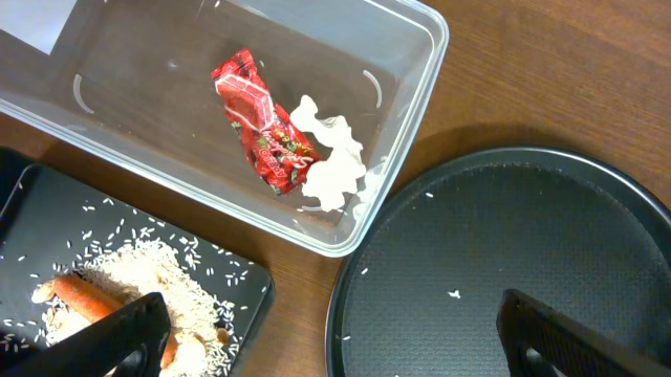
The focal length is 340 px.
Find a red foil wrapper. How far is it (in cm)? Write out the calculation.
Location: (280, 152)
Opposite edges: (221, 64), (300, 183)
Apparent size = √((300 - 221)² + (183 - 64)²) = 143 px
Real size ≈ 12.9 cm
Distance from the camera = focal length · real size / apparent size = 340 · 12.9 / 143 = 30.7 cm
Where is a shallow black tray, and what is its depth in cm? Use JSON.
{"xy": [537, 223], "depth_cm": 32.7}
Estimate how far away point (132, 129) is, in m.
0.318
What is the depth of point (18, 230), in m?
0.305
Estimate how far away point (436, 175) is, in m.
0.321
